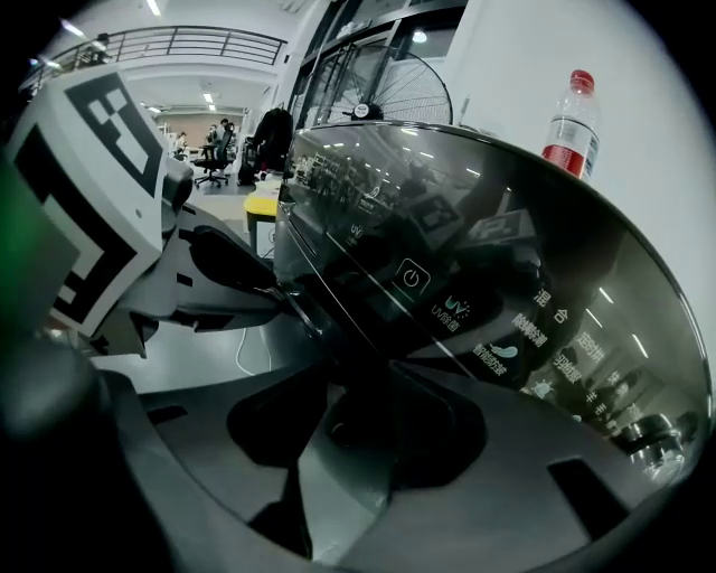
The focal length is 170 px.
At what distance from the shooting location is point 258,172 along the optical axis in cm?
255.8

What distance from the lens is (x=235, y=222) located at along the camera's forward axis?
151.5 centimetres

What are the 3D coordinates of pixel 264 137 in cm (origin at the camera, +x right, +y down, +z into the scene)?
(-144.8, -222.1, 192.3)

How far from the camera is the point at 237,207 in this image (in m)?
1.80

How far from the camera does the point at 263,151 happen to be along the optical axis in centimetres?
204.3

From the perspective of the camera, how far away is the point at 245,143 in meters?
2.60

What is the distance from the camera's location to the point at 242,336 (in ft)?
2.44

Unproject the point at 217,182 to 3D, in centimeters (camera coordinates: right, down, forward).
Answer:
(-255.9, -178.6, 227.0)

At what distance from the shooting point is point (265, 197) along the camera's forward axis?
750 mm

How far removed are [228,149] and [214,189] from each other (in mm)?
936

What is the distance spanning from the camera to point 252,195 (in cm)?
76.9

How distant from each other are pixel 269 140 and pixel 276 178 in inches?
60.04

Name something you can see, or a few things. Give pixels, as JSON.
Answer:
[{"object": "plastic bottle", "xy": [571, 116]}]
